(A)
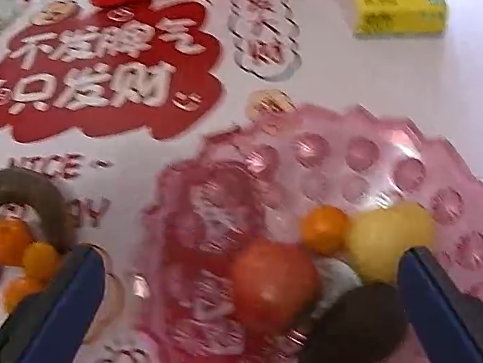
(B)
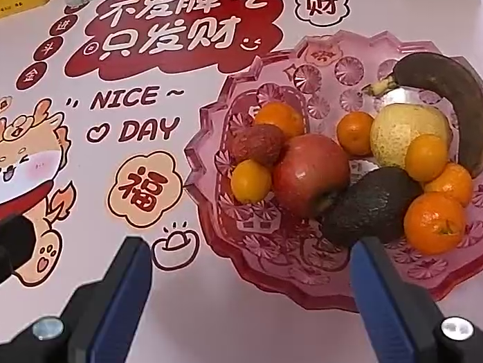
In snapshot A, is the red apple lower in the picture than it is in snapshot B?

yes

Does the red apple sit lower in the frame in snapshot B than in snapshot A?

no

